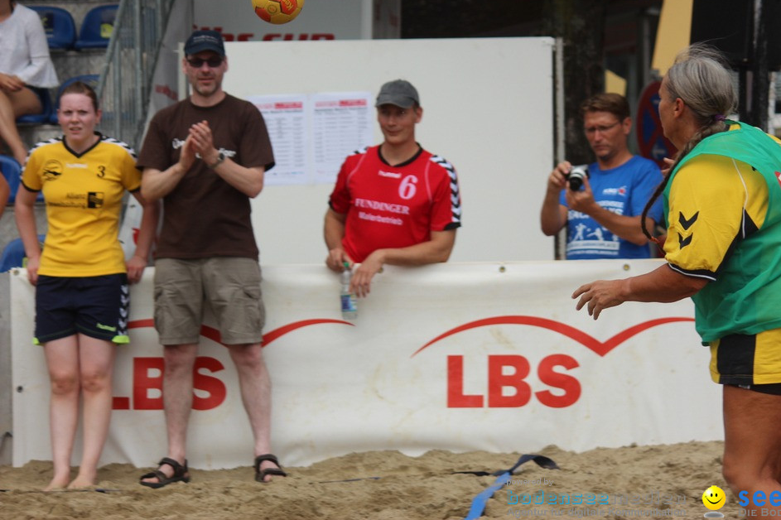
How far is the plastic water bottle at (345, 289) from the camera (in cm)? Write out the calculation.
Edge pixels: (347, 261), (349, 319)
Real size ≈ 32.2 cm
Apparent size = √((349 − 347)² + (319 − 261)²) = 58 px
Focal length ≈ 2170 px
Depth = focal length × real size ÷ apparent size = 2170 × 32.2 ÷ 58 = 1204.7 cm
